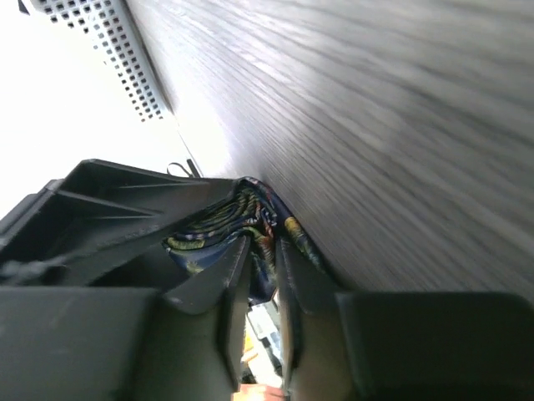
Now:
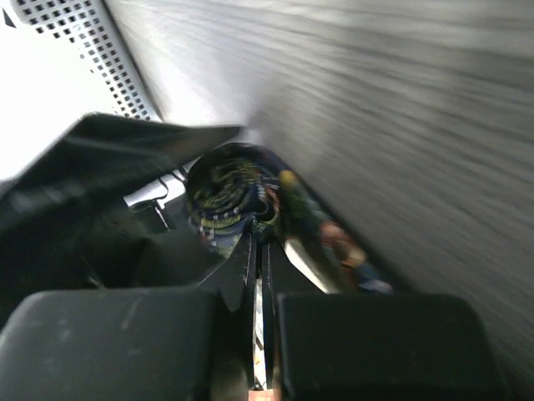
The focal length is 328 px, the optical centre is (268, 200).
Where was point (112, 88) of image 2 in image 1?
[124, 81]
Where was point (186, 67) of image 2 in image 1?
[196, 85]
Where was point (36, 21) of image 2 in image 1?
[51, 9]
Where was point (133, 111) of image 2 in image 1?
[144, 104]
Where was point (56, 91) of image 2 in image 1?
[68, 80]
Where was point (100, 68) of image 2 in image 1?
[113, 60]
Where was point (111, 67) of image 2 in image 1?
[124, 59]
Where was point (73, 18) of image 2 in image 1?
[88, 9]
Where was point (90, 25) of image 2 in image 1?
[105, 16]
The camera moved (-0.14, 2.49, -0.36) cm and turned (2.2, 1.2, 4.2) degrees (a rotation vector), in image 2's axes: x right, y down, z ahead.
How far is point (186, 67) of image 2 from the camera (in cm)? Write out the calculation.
Same point in image 1: (196, 85)
Lens distortion: small
Without the rotation = (196, 85) rotated by (-2.2, -1.2, -4.2) degrees = (182, 104)
Parallax in y = 104 - 67 = 37 px
Pixels from centre = 104 - 200 = -96 px
Depth = (focal length × move down - pixels from centre × move ahead) / parallax = (328 × 2.49 - (-96) × (-0.36)) / 37 = (816.72 - 34.56) / 37 = 782.16 / 37 = 21.1 cm
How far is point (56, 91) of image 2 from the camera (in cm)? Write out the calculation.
Same point in image 1: (68, 80)
Lens distortion: small
Without the rotation = (68, 80) rotated by (-2.2, -1.2, -4.2) degrees = (53, 108)
Parallax in y = 108 - 91 = 17 px
Pixels from centre = 108 - 200 = -92 px
Depth = (focal length × move down - pixels from centre × move ahead) / parallax = (328 × 2.49 - (-92) × (-0.36)) / 17 = (816.72 - 33.12) / 17 = 783.6 / 17 = 46.1 cm
